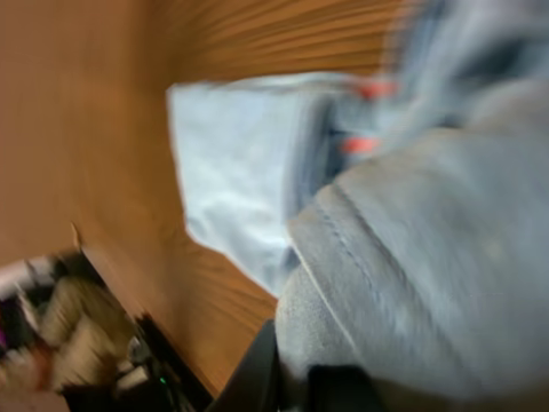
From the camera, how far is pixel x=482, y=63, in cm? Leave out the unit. 16
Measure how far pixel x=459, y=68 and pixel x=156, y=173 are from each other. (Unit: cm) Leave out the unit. 40
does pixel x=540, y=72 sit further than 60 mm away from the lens Yep
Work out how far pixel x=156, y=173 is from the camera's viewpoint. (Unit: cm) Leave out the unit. 49
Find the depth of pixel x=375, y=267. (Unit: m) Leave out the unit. 0.07
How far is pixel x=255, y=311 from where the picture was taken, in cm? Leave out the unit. 36
